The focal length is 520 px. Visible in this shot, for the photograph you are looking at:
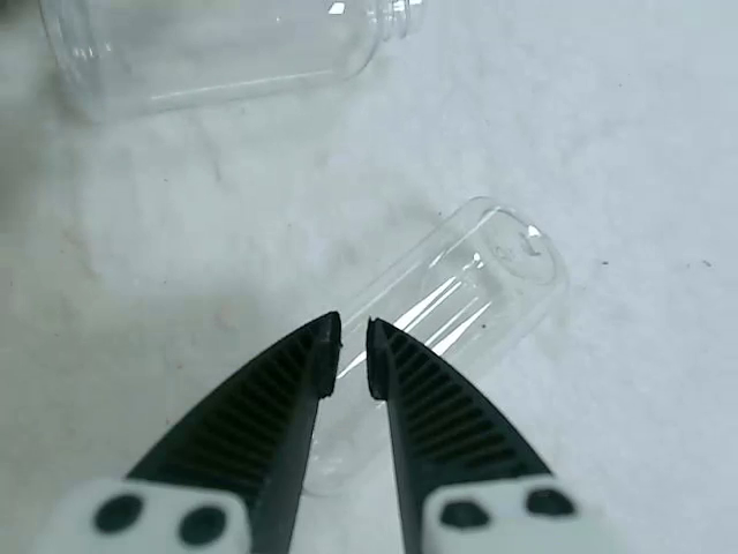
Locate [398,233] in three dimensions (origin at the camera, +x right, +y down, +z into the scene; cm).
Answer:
(1.3, -1.2, 18.4)

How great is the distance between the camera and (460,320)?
0.593 feet

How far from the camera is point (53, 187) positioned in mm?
175

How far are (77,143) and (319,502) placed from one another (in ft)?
0.469

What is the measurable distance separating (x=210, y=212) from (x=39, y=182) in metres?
0.056

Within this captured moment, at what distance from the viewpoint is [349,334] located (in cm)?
17.6

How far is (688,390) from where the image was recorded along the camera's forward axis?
0.184 m

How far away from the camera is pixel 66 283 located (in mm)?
169

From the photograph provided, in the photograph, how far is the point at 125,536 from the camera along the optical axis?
0.070 meters

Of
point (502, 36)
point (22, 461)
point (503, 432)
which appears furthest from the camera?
point (502, 36)

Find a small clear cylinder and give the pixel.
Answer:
[474, 283]

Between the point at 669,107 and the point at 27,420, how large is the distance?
25.3cm

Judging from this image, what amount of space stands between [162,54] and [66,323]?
9.8 centimetres

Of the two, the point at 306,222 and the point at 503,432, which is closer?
the point at 503,432

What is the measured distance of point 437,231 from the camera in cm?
18.6

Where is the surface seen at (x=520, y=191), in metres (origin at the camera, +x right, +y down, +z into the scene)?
(0.058, -0.028, 0.193)

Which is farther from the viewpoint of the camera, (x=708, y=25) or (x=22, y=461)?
(x=708, y=25)

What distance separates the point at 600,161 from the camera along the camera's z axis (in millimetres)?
199
